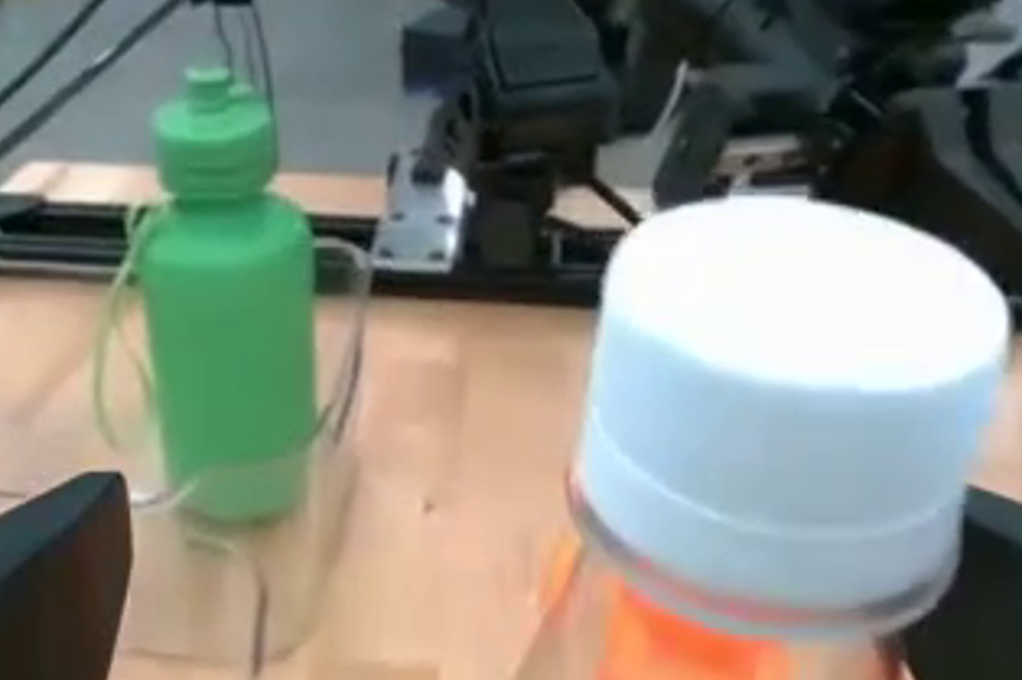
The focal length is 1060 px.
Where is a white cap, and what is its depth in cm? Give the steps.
Location: (799, 346)
Endpoints: (594, 365), (981, 442)
Span in the image = sqrt((981 - 594)**2 + (442 - 365)**2) = 395 px
Real span ~ 2.8 cm
Distance from the camera = focal length * real span / span in the image = 1060 * 2.8 / 395 = 7.5 cm
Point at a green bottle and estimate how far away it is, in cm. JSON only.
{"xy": [229, 265], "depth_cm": 40.9}
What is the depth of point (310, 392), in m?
0.462
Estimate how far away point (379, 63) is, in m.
3.562
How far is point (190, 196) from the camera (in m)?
0.407
